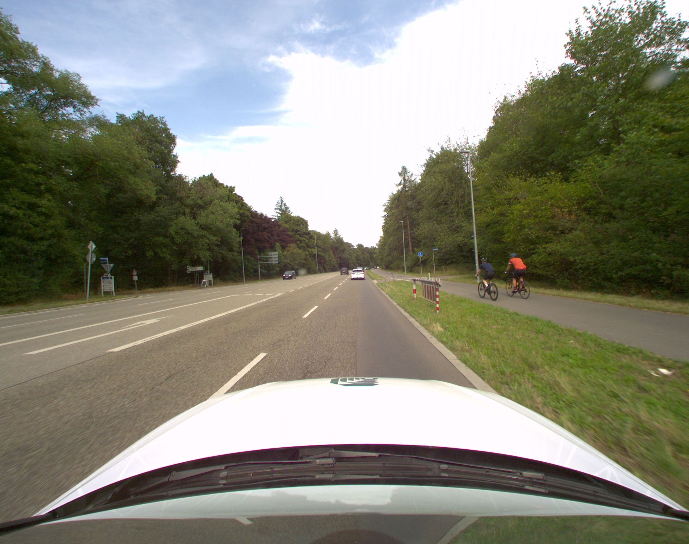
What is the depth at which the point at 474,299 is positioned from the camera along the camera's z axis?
36.9ft

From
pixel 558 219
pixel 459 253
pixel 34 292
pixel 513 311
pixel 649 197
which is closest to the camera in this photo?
pixel 513 311

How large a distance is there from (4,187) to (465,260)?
42.6 meters

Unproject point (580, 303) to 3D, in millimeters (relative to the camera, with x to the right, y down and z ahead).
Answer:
(7287, 947, 8846)

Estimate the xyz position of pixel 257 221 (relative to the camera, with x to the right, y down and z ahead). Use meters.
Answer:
(-17.77, -10.28, 59.44)

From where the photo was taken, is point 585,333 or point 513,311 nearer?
point 585,333

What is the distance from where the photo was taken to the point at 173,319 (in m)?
10.2

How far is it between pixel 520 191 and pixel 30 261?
104 feet

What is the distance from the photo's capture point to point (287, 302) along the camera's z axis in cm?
1423

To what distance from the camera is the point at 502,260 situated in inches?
740

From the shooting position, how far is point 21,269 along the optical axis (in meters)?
18.2

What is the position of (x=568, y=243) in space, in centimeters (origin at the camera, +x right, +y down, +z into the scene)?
(828, -104, 1056)

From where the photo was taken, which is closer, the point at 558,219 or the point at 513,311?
the point at 513,311

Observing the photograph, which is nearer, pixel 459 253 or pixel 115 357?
pixel 115 357

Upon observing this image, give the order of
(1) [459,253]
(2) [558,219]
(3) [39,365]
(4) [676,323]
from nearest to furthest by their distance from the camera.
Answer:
1. (3) [39,365]
2. (4) [676,323]
3. (2) [558,219]
4. (1) [459,253]

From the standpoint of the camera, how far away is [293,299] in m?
15.7

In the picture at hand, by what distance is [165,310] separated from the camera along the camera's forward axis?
1278 centimetres

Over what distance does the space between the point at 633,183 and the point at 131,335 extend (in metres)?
16.7

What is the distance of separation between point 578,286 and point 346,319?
9518 millimetres

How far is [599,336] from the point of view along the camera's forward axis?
5.43 metres

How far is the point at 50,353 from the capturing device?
20.2ft

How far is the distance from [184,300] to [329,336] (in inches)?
548

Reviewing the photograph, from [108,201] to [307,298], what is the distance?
95.6 ft
